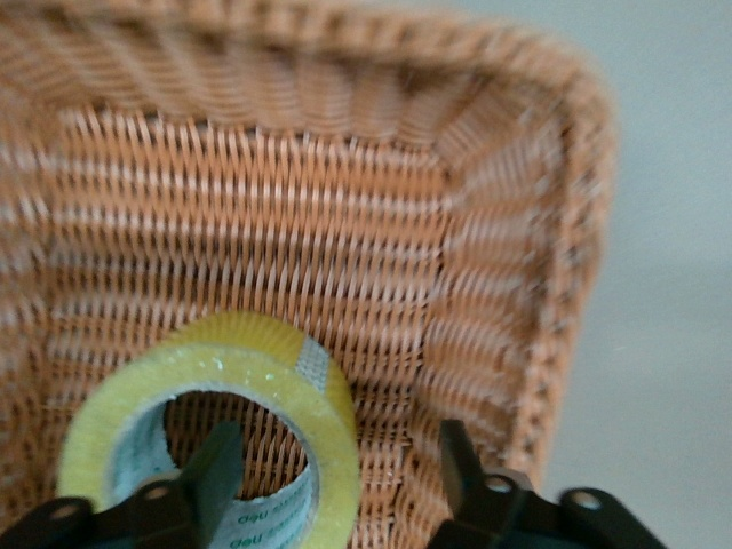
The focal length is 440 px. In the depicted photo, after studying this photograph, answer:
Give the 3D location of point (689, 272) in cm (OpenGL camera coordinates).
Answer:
(15.7, 0.2, -21.5)

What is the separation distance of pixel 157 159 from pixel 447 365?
5.92 inches

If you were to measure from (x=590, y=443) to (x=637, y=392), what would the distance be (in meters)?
0.04

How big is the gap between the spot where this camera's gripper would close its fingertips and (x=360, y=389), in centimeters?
4.5

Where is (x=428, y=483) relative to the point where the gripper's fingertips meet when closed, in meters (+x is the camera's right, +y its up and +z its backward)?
(0.038, -0.034, -0.035)

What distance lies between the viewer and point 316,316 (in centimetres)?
20.1

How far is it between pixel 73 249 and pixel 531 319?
187 mm

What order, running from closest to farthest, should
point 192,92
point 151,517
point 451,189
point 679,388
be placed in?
point 151,517
point 192,92
point 451,189
point 679,388

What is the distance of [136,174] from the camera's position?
7.26 inches

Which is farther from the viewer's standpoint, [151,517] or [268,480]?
[268,480]

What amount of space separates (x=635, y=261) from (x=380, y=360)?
132 millimetres

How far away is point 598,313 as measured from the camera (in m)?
0.21

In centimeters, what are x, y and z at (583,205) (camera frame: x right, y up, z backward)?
(7.0, 2.3, -14.4)

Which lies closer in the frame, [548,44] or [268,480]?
[548,44]

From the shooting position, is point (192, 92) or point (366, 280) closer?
point (192, 92)

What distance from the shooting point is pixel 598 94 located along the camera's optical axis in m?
0.14

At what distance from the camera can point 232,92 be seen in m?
0.17

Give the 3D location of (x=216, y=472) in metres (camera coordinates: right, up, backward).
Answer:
(-0.044, -0.057, -0.128)

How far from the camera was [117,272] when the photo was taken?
0.19 m

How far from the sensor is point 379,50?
0.15m

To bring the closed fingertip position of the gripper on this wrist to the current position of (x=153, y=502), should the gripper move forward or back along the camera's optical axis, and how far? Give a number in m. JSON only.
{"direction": "back", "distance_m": 0.059}

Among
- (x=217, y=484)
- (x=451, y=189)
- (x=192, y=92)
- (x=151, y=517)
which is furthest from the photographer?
(x=451, y=189)

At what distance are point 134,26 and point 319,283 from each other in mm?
116

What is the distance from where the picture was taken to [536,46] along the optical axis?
13.8 centimetres

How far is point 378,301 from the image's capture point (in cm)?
20.2

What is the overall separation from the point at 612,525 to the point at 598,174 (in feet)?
0.33

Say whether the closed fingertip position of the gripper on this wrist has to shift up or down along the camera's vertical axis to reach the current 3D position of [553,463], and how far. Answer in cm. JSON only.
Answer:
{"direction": "down", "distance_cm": 3.8}
